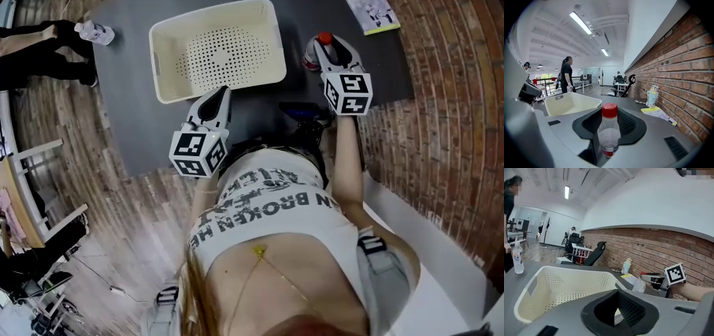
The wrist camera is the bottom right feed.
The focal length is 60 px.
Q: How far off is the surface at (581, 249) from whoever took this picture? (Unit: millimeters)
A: 1836 mm.
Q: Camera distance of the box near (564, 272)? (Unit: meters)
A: 0.274 m from the camera.
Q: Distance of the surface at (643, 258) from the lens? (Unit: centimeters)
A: Maybe 73.3 cm.
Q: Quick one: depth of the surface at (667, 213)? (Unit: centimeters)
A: I'd estimate 46.1 cm.
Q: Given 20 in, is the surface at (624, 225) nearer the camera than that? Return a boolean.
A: false
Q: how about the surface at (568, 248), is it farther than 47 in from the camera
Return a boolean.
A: true
